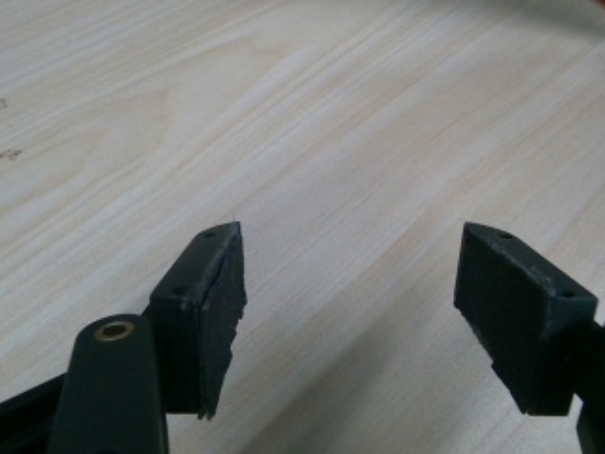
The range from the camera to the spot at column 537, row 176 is 15.6 centimetres.
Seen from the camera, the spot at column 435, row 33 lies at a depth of 18.9 centimetres.
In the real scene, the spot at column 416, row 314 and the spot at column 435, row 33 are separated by 13.4 centimetres, point to point.
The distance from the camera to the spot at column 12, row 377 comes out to 12.3 centimetres.
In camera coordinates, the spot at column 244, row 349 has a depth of 12.7 centimetres.
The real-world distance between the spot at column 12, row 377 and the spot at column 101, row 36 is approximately 14.3 centimetres.
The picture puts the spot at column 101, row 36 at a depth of 18.4 centimetres.
